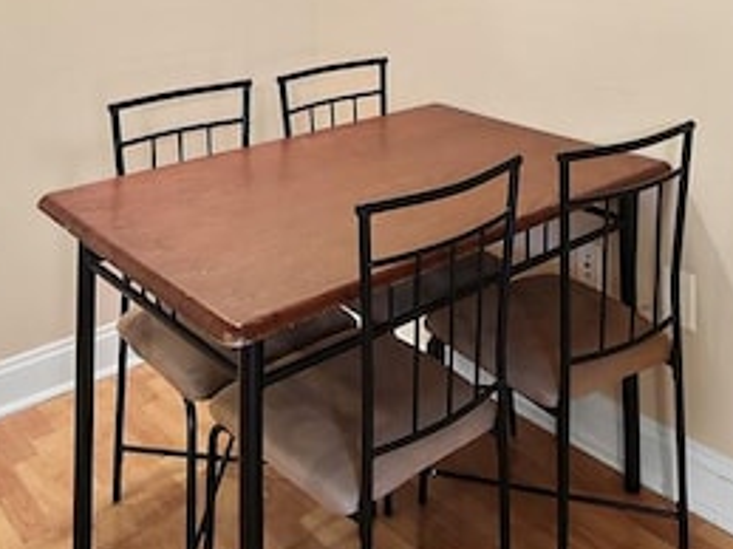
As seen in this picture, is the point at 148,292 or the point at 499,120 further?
the point at 499,120

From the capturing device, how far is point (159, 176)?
2167 mm

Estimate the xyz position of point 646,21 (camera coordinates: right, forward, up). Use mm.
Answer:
(620, 2165, 561)

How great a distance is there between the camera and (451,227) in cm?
178

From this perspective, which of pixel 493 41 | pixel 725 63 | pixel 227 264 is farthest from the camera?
pixel 493 41

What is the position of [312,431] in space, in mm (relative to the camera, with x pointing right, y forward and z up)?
(-88, 1741, -259)

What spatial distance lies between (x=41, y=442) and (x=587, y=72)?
1.67 metres

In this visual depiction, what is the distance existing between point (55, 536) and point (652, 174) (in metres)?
1.51

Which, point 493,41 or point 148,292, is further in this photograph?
point 493,41

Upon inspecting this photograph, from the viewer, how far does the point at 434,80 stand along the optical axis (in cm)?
276

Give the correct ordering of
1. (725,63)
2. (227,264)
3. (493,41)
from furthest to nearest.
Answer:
(493,41) > (725,63) > (227,264)

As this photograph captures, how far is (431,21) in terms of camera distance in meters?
2.73

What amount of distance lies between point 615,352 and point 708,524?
54 centimetres

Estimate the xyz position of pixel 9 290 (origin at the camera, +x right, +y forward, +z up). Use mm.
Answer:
(-957, 2790, -34)

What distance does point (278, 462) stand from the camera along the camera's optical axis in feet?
5.68

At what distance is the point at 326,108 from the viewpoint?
3092 millimetres

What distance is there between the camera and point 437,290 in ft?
7.43

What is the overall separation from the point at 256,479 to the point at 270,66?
5.99 feet

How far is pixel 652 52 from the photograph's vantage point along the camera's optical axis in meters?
2.17

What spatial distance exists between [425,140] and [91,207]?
808 mm

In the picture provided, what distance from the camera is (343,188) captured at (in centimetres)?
205

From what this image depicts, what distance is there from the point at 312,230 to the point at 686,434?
41.6 inches

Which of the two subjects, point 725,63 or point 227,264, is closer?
point 227,264
